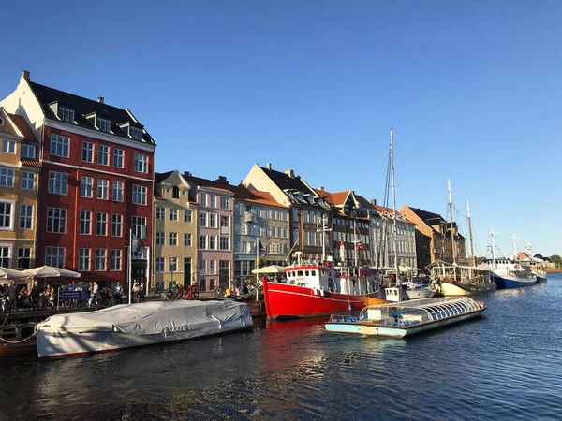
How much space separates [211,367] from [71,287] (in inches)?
743

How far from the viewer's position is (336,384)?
21.3m

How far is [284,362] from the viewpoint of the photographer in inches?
1027

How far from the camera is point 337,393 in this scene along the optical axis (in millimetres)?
19984

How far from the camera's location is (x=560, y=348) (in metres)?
29.8

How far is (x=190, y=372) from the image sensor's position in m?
23.8

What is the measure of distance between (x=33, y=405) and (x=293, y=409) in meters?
10.6

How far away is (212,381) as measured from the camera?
72.2ft

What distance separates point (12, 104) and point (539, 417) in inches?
2091

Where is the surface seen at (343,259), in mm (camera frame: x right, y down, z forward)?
(6756, 5334, 49562)

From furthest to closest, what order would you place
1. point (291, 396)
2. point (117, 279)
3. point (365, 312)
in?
point (117, 279) → point (365, 312) → point (291, 396)

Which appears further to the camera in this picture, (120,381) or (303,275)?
(303,275)

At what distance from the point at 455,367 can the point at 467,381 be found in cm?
292

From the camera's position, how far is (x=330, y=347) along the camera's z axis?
3036cm

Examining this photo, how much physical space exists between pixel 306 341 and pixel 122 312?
516 inches

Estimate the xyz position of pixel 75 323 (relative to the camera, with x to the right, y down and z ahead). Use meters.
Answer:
(-12.77, 7.01, 28.39)

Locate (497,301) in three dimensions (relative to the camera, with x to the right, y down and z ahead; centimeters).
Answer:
(3206, 1350, 6756)

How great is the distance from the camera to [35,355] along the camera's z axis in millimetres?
28078

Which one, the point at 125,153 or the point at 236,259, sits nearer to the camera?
the point at 125,153

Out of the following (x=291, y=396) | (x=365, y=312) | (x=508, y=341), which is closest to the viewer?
(x=291, y=396)

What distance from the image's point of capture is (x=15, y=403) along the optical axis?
18.9 metres

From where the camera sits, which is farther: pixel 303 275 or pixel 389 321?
pixel 303 275

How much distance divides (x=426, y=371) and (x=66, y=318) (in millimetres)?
21494
